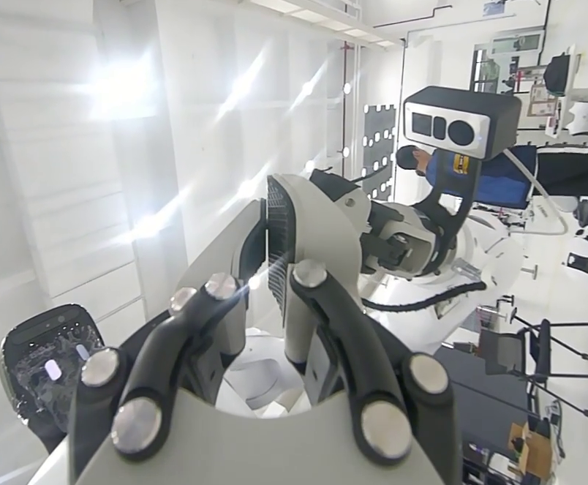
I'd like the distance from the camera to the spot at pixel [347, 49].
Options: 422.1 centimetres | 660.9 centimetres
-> 660.9 centimetres
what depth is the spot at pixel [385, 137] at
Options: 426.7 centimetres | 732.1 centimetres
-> 732.1 centimetres
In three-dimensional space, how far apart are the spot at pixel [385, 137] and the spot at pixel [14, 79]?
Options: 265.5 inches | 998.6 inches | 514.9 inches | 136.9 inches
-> 265.5 inches
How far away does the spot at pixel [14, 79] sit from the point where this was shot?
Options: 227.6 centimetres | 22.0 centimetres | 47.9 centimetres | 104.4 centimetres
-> 227.6 centimetres
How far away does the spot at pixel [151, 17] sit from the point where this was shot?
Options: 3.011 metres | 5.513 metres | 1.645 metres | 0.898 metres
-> 3.011 metres
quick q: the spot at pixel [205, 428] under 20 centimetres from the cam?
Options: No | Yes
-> Yes
